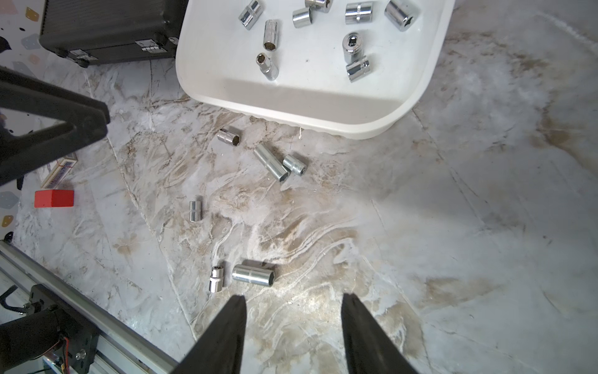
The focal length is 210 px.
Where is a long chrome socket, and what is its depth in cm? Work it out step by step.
Pixel: (264, 155)
Endpoints: (256, 146), (285, 178)
Apparent size = √((285 − 256)² + (178 − 146)²) = 43 px
True size ≈ 5.1 cm
Depth = focal length × true size / apparent size = 210 × 5.1 / 43 = 24.9 cm
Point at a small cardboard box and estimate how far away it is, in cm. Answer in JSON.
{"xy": [53, 173], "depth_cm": 38.7}
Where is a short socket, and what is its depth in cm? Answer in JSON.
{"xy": [352, 42], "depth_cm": 21.0}
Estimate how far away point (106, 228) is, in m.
0.35
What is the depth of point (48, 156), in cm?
12.0
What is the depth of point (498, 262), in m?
0.17
